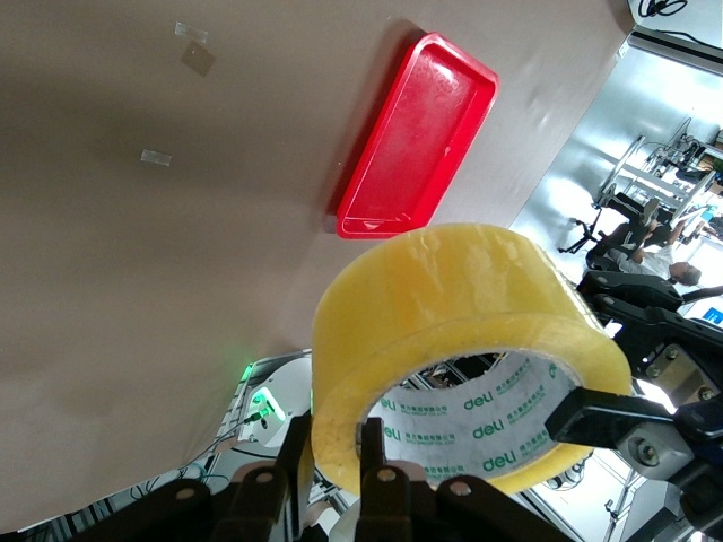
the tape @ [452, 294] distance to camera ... 12.7 cm
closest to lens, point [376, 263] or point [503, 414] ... point [376, 263]
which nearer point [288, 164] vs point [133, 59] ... point [133, 59]
